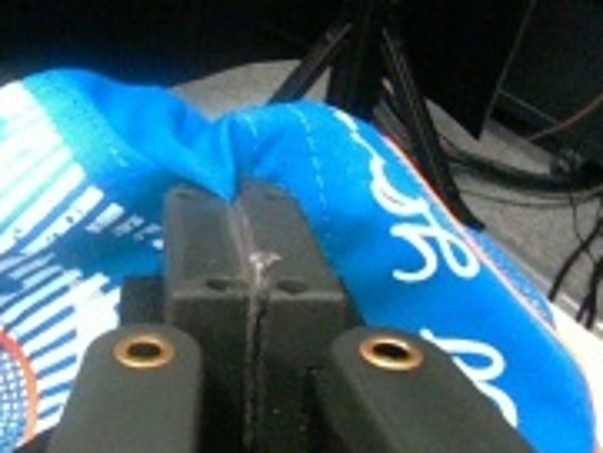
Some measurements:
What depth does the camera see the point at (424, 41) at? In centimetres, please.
152.9 cm.
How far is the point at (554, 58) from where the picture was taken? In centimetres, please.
146.3 cm.
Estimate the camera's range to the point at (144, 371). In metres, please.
0.071 m.
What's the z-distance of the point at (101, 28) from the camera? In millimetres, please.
1168 mm.
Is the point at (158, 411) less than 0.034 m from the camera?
No.
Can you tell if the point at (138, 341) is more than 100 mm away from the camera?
No.
